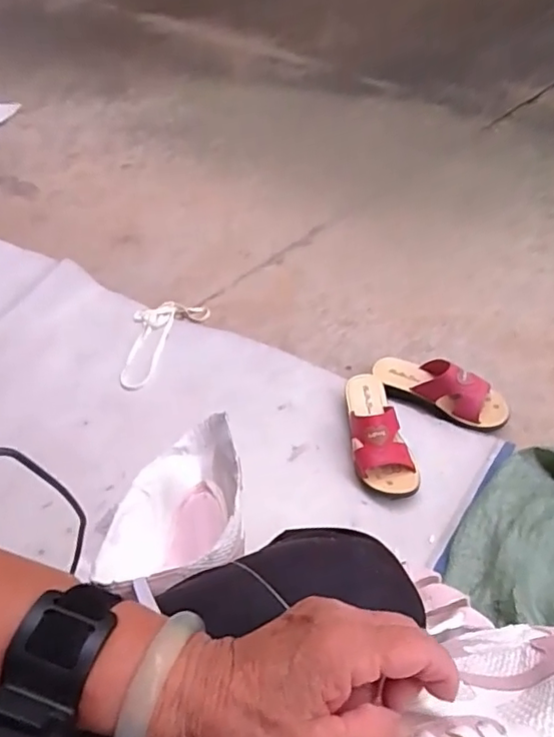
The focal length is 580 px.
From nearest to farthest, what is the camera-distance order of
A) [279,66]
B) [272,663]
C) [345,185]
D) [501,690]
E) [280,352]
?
[272,663] → [501,690] → [280,352] → [345,185] → [279,66]

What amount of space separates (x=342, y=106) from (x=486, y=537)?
1.535m

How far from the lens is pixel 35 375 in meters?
1.158

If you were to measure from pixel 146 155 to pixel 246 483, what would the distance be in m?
1.177

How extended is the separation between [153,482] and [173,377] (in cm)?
53.8

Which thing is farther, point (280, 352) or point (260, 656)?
point (280, 352)

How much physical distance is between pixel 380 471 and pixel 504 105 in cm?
133.3

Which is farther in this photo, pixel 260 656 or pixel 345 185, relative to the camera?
pixel 345 185

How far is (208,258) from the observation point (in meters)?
1.342

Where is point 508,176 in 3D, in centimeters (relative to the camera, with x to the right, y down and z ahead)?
(56.7, -46.6, 142.9)

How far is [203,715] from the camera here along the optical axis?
228 mm

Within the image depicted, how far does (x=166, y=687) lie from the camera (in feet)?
0.777

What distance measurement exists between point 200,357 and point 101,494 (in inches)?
12.67

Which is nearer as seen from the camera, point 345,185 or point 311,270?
point 311,270

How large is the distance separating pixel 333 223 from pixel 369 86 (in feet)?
2.909

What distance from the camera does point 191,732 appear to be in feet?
0.747

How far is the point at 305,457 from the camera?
3.012 feet

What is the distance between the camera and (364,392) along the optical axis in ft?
3.096

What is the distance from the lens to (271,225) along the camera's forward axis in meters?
1.419

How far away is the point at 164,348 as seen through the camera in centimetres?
113.8

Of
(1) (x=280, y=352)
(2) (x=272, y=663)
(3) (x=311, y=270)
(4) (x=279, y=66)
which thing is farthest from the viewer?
(4) (x=279, y=66)

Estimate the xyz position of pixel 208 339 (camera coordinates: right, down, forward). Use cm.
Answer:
(-13.2, -5.4, 114.7)

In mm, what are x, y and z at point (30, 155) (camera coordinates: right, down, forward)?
(-735, -632, 1816)
